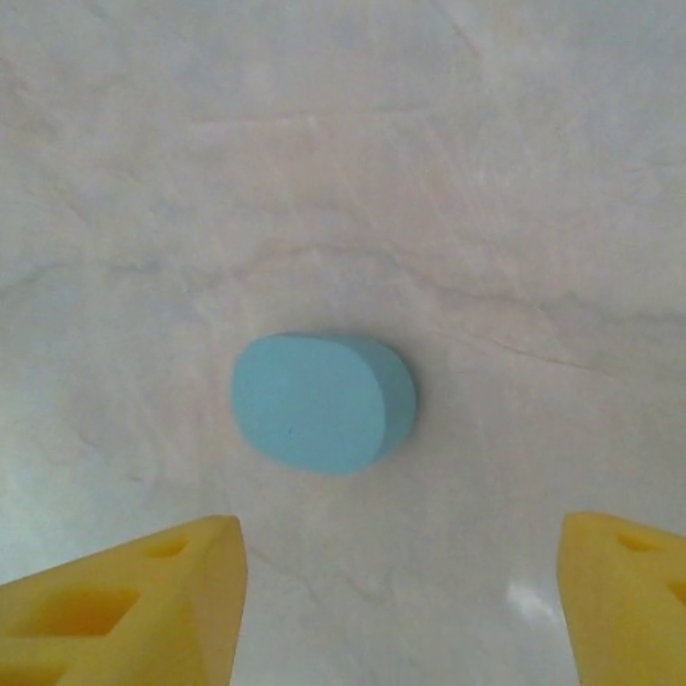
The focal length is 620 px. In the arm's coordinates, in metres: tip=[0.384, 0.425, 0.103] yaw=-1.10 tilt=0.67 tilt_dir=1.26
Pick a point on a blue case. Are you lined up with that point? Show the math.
Blue case: at (322, 402)
Going straight down, the gripper lands at: (556, 438)
Error right in the picture ≈ -0.062 m
Error up in the picture ≈ 0.009 m
Picture right, in the arm's axes = (cos(yaw), sin(yaw)) = (cos(-1.10), sin(-1.10)) = (0.454, -0.891)
Picture up, in the arm's axes = (-sin(yaw), cos(yaw)) = (0.891, 0.454)
Move = error right × picture right + error up × picture up = -0.062 × (0.454, -0.891) + 0.009 × (0.891, 0.454) = (-0.020, 0.059) m
Goal = tip + move = (0.384, 0.425) + (-0.020, 0.059) = (0.364, 0.484) m
Distance to move = √((-0.020)² + 0.059²) = 0.062 m
Lined up (within 0.02 m)? 0.062 ≥ 0.02, so no
